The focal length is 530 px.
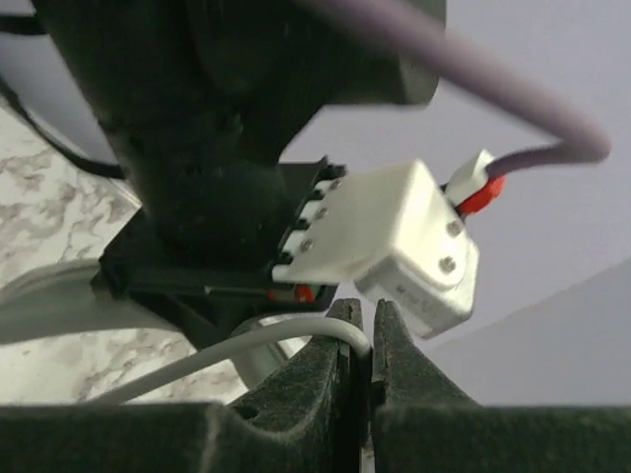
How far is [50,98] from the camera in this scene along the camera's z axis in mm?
669

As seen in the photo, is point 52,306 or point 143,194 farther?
point 52,306

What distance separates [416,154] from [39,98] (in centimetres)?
45.3

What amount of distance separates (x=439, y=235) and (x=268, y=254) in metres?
0.066

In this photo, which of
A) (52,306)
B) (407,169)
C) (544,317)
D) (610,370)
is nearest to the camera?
(407,169)

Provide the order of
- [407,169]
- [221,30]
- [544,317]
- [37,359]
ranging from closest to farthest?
1. [221,30]
2. [407,169]
3. [37,359]
4. [544,317]

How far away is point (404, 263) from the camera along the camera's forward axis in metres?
0.174

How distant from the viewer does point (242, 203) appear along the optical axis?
205 millimetres

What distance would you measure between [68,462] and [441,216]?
6.81 inches

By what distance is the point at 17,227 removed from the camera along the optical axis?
566 mm

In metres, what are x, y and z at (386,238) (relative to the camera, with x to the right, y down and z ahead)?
(0.025, 0.001, 0.179)

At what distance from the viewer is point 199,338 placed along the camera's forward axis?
283mm

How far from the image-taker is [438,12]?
0.512 feet

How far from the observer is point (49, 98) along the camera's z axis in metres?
0.670

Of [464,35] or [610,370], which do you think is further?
[610,370]

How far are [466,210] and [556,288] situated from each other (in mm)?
605

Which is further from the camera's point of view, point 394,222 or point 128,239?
point 128,239

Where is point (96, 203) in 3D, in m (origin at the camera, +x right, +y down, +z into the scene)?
(-0.249, -0.038, 0.646)

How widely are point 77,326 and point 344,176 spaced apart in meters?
0.143

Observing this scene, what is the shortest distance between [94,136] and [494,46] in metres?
0.486

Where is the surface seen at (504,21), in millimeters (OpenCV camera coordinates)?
(190, -217, 510)

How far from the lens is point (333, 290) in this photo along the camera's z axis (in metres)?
0.218

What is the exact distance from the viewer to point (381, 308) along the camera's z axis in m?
0.132
